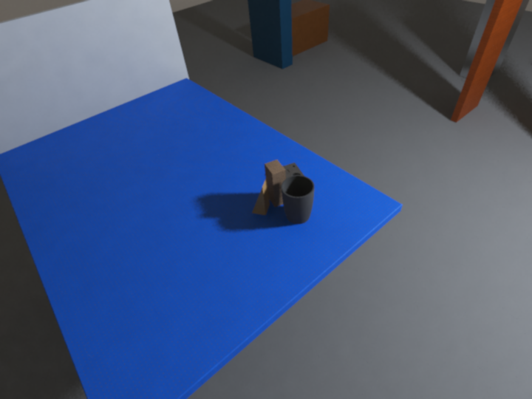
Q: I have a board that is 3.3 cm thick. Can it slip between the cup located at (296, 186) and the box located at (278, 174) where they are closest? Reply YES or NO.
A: NO.
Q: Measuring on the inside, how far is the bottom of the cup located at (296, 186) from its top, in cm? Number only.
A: 10.6
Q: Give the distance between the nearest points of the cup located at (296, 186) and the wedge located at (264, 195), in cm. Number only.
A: 4.6
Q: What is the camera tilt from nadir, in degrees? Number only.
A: 45
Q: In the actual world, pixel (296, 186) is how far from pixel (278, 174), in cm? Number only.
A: 6.2
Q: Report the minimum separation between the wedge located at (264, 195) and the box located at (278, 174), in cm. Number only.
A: 0.8
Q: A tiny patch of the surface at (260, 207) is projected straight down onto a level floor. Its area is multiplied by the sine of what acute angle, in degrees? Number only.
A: 0
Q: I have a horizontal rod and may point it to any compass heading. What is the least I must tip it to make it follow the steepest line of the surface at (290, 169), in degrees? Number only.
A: 1
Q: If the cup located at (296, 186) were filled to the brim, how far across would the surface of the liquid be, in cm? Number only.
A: 7.6
